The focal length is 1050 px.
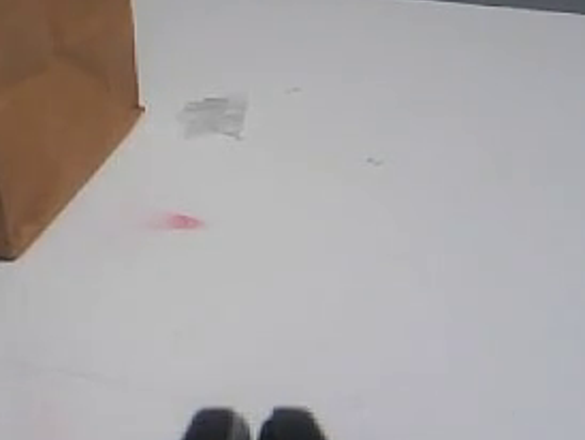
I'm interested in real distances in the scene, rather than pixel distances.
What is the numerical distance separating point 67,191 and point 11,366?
0.113 m

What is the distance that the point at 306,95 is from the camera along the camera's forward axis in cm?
57.9

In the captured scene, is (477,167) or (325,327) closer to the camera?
(325,327)

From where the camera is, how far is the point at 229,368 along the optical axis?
39.4 cm

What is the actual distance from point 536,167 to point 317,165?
0.347 ft

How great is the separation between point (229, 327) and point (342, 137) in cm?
16.1

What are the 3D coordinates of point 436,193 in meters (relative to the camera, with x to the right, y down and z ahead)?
(0.067, -0.012, 0.498)

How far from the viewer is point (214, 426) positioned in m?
0.117

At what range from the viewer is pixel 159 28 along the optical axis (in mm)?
653

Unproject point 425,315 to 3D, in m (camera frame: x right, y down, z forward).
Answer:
(0.053, 0.038, 0.421)

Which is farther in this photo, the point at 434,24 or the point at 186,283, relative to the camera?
the point at 434,24

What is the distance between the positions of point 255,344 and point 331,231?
0.084 metres

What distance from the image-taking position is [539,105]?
22.45 inches

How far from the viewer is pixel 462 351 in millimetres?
403

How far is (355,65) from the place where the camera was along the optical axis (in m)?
0.612

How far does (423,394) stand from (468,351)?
3.0cm

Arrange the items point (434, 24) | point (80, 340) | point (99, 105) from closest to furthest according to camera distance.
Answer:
point (80, 340) → point (99, 105) → point (434, 24)

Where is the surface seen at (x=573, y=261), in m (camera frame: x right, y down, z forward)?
(0.118, 0.018, 0.452)

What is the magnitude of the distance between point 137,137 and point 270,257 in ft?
0.416

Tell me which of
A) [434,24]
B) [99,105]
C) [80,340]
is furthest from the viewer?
[434,24]

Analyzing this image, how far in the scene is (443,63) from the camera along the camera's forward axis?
0.612 metres

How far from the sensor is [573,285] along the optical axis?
0.439m
